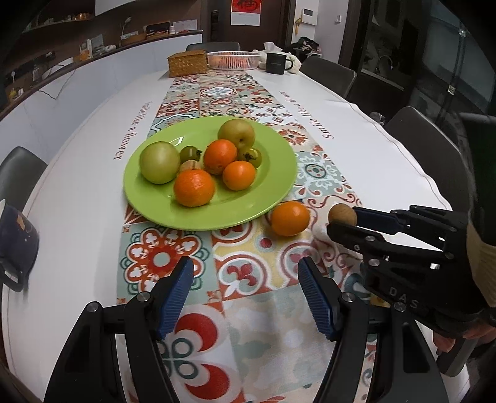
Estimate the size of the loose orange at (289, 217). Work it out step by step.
Physical size ≈ 3.2 cm
Edge pixels: (284, 202), (295, 235)
Apparent size = √((295 - 284)² + (235 - 202)²) = 35 px
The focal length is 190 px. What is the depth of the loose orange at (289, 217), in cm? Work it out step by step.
Distance from the camera = focal length · physical size / apparent size = 190 · 3.2 / 35 = 17.4 cm
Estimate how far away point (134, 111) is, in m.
0.376
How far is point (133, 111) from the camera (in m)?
0.380
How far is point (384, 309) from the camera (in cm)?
6.4
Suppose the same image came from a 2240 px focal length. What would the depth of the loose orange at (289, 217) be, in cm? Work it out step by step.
Distance from the camera = focal length · physical size / apparent size = 2240 · 3.2 / 35 = 204.8 cm
